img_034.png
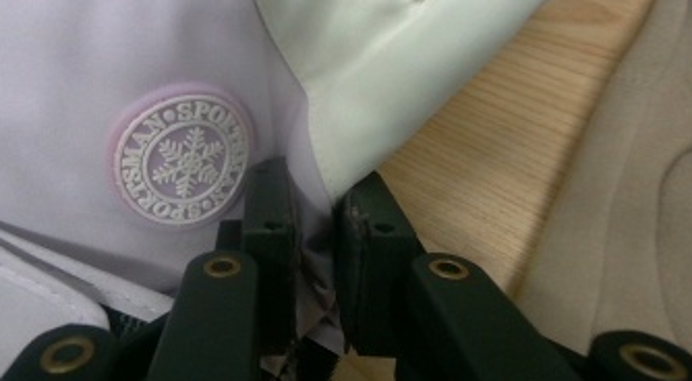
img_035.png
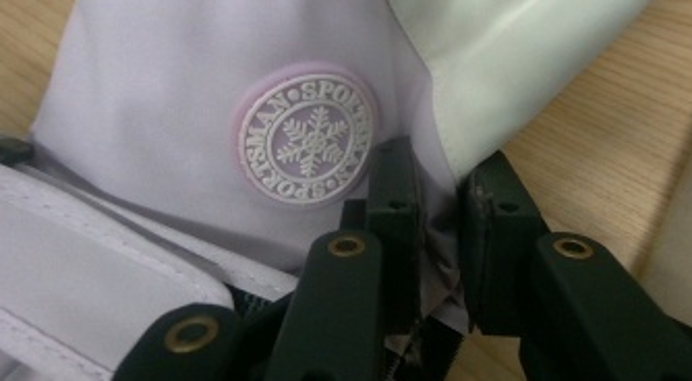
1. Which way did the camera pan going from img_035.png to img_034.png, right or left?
Right.
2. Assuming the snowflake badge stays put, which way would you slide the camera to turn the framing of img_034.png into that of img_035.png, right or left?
Left.
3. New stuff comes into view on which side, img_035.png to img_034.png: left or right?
Right.
